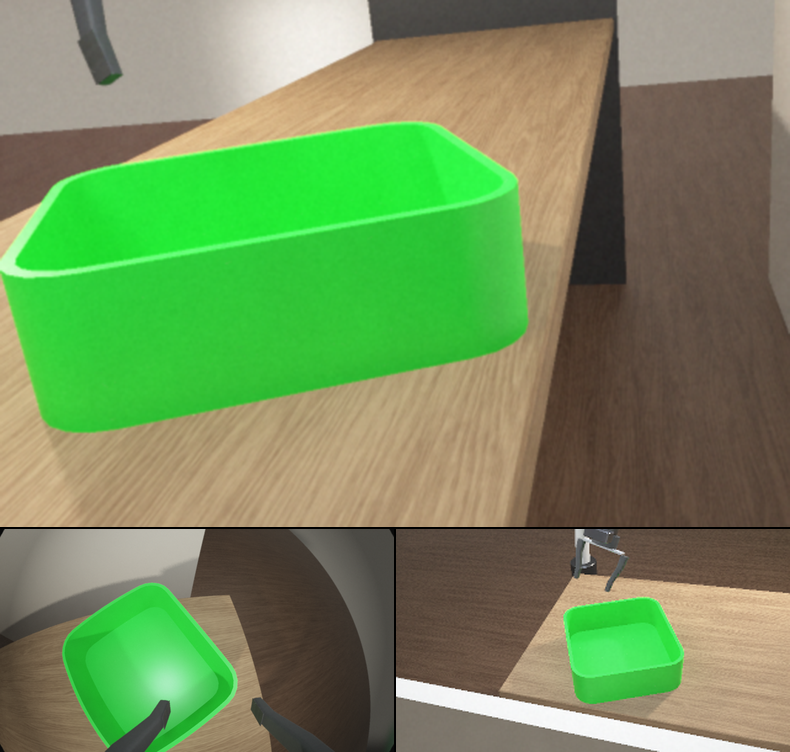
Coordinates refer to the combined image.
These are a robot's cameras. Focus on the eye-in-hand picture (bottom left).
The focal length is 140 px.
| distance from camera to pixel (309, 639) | 1230mm |
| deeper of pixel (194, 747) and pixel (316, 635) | Pixel (316, 635) |
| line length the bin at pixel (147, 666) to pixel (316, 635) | 1919mm |
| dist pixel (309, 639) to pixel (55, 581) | 2203mm |
